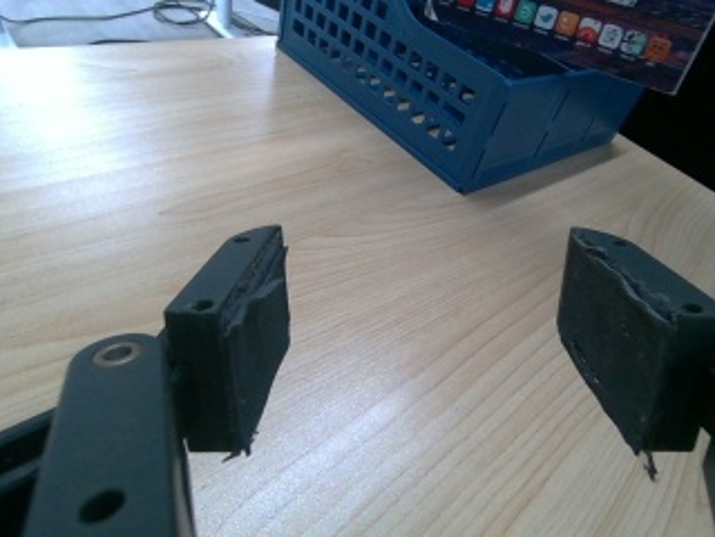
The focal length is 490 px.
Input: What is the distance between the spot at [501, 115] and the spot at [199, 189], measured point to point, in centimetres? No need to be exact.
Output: 20
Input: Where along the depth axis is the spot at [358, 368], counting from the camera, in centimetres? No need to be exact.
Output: 23
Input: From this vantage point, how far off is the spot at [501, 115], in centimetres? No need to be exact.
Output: 31
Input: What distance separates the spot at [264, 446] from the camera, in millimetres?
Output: 195
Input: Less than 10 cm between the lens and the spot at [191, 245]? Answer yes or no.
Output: no
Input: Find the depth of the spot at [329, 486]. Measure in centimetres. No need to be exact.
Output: 19
